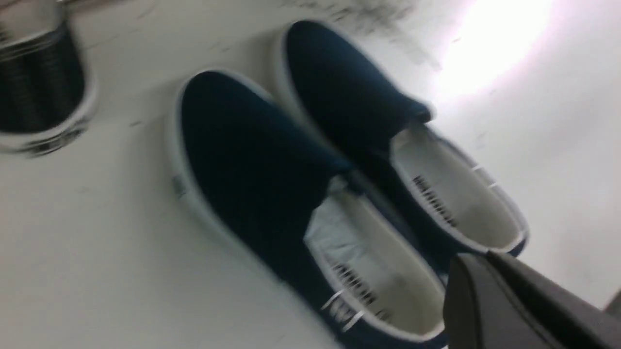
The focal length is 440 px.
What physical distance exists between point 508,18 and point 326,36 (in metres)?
0.33

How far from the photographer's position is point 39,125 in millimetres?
259

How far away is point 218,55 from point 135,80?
0.09m

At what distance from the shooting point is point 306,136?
0.34m

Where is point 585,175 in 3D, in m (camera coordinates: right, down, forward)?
(0.300, -0.005, 0.488)

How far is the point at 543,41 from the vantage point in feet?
1.93

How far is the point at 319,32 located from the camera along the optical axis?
16.12 inches

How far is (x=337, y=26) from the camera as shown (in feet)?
1.69

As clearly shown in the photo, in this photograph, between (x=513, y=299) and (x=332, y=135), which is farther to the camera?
(x=332, y=135)

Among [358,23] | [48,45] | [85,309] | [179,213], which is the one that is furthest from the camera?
[358,23]

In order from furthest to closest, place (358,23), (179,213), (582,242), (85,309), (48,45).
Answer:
(358,23) → (582,242) → (179,213) → (85,309) → (48,45)

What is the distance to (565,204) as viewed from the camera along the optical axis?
0.46 m

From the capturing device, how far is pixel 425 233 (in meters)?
0.33

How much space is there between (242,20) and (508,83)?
323 mm

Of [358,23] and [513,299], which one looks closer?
[513,299]

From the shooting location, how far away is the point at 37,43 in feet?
0.74

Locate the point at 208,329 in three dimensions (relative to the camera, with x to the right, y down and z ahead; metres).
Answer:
(-0.076, 0.108, 0.317)

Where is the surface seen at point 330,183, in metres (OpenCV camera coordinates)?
(0.012, 0.003, 0.312)

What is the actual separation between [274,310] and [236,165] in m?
0.12

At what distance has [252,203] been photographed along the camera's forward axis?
1.032 ft

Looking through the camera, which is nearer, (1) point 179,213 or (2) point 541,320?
(2) point 541,320

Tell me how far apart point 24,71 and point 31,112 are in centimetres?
3.0

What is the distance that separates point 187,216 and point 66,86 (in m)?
0.14
